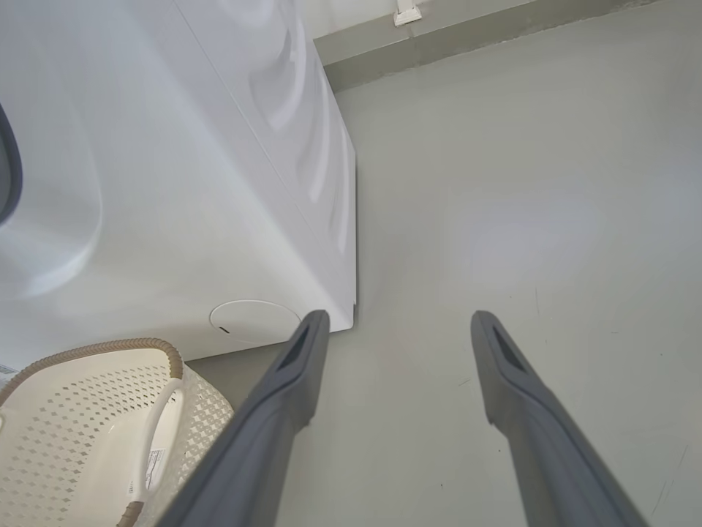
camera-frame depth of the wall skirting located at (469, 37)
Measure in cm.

79.1 cm

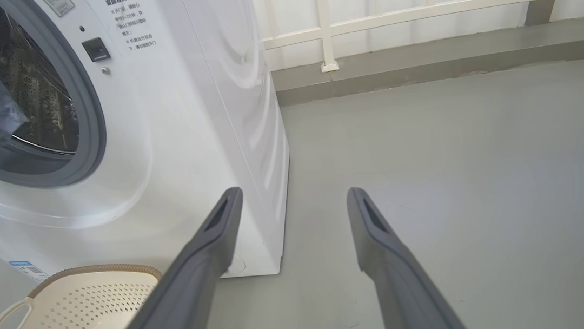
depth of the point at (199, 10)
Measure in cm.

27.9 cm

